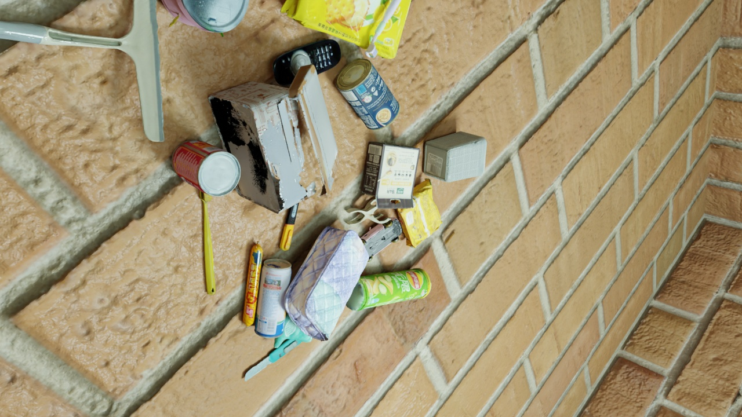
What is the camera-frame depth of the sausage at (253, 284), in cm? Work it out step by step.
Edges: (257, 243), (247, 326)
Physical size across the line of sight ≈ 14.6 cm
Apparent size = √((257 - 247)² + (326 - 243)²) = 84 px
Focal length ≈ 530 px
Depth = focal length · physical size / apparent size = 530 · 14.6 / 84 = 92.1 cm
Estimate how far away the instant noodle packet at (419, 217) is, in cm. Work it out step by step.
Edges: (427, 178), (412, 247)
Physical size across the line of sight ≈ 15.5 cm
Apparent size = √((427 - 412)² + (247 - 178)²) = 71 px
Depth = focal length · physical size / apparent size = 530 · 15.5 / 71 = 115.7 cm
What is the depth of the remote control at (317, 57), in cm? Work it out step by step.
Edges: (273, 74), (340, 48)
Physical size across the line of sight ≈ 11.8 cm
Apparent size = √((340 - 273)² + (74 - 48)²) = 72 px
Depth = focal length · physical size / apparent size = 530 · 11.8 / 72 = 86.9 cm
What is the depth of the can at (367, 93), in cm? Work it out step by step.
Edges: (346, 65), (390, 123)
Physical size across the line of sight ≈ 13.2 cm
Apparent size = √((390 - 346)² + (123 - 65)²) = 73 px
Depth = focal length · physical size / apparent size = 530 · 13.2 / 73 = 95.8 cm
